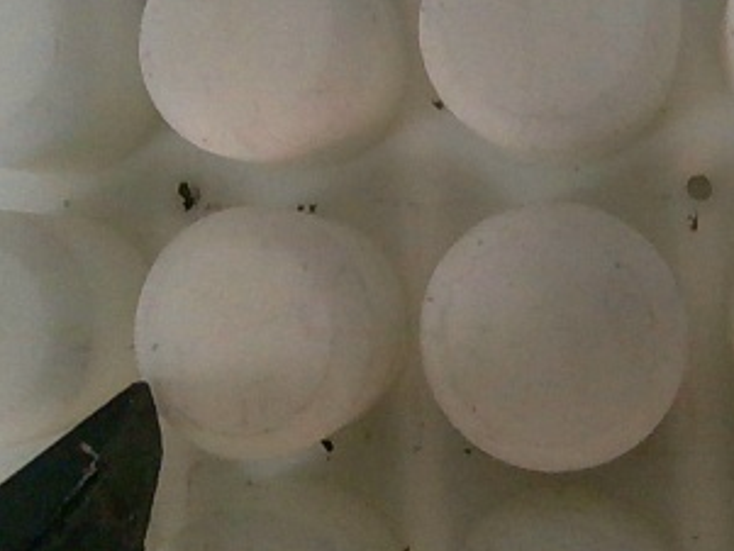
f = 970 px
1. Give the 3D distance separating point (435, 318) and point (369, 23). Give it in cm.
approx 3.0cm
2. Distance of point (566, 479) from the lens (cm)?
Close to 10.6cm.
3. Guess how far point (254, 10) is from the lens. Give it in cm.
Somewhere near 9.6cm.
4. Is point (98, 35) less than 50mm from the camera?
no
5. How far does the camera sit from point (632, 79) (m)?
About 0.087m.
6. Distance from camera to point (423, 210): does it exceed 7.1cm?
yes
